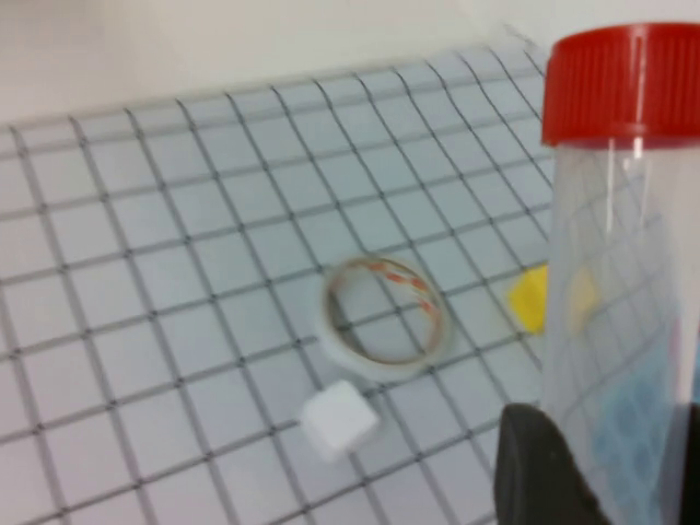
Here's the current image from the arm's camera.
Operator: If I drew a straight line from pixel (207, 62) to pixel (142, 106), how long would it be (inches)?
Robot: Approximately 3.0 in.
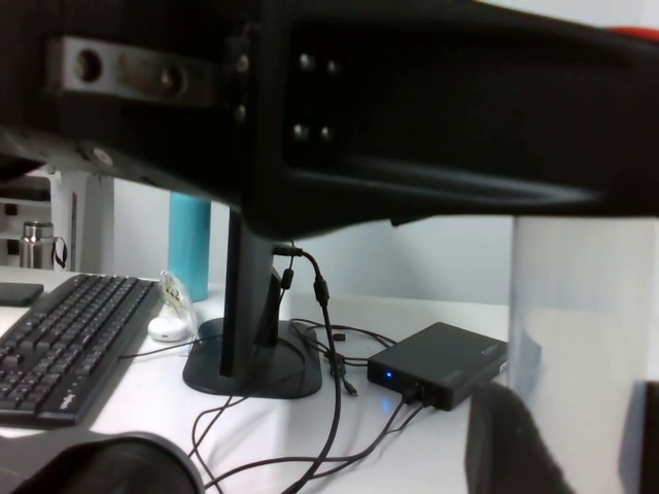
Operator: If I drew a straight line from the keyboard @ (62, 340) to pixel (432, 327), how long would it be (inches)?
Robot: Approximately 17.1 in.
